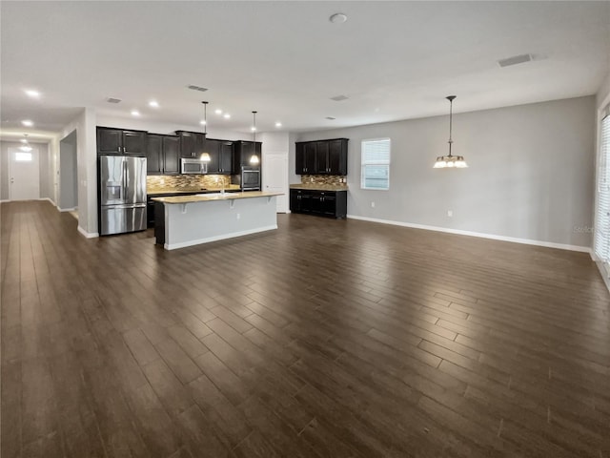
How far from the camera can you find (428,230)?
25.6 ft

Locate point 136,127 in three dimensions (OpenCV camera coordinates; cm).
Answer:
(-446, -269, 833)

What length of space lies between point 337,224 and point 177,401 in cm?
691

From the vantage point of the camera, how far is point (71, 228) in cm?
775

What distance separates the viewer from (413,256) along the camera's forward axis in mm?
5359

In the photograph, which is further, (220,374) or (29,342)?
(29,342)

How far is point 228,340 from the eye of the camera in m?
2.63

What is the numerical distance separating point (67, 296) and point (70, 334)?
1055 millimetres

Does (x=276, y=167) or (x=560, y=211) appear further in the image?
(x=276, y=167)

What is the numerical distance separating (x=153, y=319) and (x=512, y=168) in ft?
22.8

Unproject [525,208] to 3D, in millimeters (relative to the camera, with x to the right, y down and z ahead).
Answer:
(4430, -411, 6305)

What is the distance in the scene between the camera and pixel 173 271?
4465mm

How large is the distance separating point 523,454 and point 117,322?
3161 millimetres

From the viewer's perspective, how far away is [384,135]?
8.58 meters

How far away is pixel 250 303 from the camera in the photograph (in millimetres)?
3365

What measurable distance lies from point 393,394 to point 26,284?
4430 mm

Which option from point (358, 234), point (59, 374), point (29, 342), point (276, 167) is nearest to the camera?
point (59, 374)

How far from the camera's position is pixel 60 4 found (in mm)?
2557

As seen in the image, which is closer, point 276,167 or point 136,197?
point 136,197

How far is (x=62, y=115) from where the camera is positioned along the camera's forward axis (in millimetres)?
7227

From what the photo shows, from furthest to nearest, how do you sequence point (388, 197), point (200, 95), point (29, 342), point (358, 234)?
point (388, 197) > point (358, 234) > point (200, 95) > point (29, 342)

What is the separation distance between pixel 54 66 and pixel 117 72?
70 centimetres

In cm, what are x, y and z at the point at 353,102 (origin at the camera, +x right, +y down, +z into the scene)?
(91, -240, 596)
